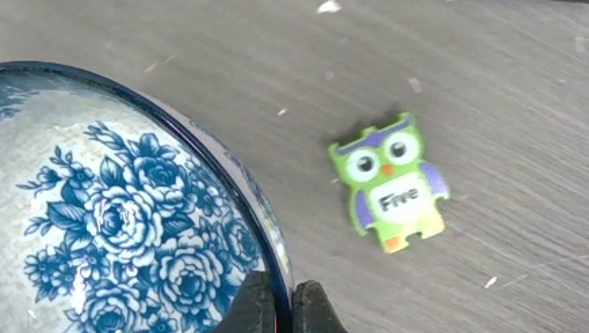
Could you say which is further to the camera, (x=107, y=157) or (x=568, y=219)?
(x=568, y=219)

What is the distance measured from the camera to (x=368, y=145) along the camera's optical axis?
321mm

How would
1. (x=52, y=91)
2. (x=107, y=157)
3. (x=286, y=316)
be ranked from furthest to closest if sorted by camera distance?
(x=107, y=157)
(x=52, y=91)
(x=286, y=316)

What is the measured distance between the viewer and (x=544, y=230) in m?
0.341

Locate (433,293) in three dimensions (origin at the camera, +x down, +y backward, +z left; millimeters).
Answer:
(76, -343, -83)

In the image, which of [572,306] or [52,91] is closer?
[52,91]

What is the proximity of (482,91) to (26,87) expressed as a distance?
26.1 cm

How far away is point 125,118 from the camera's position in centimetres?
16.2

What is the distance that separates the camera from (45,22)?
1.109 ft

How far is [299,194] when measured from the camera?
341 millimetres

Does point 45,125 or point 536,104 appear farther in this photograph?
point 536,104

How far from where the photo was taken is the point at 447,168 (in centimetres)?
34.0

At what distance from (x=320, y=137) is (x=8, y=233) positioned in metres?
0.194

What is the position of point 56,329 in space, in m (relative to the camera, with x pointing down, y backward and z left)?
(0.053, -0.186, 0.078)

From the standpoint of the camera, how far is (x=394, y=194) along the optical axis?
12.68 inches

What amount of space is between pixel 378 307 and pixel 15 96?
0.827 feet

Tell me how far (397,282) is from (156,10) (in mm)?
208

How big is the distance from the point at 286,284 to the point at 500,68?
0.254 m

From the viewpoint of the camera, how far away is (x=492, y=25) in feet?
1.101

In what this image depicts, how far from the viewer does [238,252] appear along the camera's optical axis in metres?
0.169

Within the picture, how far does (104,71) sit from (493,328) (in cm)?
27.3

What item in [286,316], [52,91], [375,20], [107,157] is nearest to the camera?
[286,316]

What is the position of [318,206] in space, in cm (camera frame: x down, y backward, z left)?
(2.4, -34.1, -1.4)
